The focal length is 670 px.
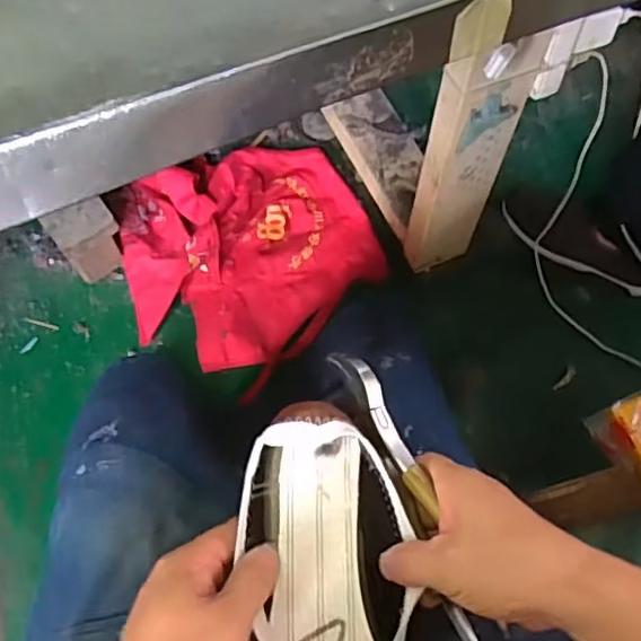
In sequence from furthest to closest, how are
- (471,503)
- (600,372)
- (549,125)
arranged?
(549,125) → (600,372) → (471,503)

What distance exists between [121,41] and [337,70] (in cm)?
13.7

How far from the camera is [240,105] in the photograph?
429mm

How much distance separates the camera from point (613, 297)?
3.492 feet

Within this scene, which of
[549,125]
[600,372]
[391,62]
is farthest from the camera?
[549,125]

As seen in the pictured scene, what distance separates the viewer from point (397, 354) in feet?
1.855

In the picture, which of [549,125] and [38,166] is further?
[549,125]

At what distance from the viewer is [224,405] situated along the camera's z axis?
3.385ft

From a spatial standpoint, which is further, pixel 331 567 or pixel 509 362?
pixel 509 362

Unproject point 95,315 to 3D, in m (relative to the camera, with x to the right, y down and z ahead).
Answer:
(-0.353, -0.008, 1.057)

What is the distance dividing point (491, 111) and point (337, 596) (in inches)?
22.41

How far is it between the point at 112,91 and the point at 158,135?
0.120 feet

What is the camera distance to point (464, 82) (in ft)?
2.327

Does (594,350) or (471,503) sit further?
(594,350)

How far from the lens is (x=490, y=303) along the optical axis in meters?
1.044

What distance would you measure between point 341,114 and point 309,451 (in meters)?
0.810

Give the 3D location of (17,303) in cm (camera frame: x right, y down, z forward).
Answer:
(-47.7, -2.8, 106.0)

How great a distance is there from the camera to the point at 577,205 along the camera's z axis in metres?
1.027

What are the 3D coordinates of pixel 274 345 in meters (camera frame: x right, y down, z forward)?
(-0.071, 0.039, 1.044)

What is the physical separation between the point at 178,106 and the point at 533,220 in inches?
31.80

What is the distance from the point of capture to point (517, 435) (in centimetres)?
98.3

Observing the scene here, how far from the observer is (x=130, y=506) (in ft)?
1.563

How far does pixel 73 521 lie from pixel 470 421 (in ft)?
2.059
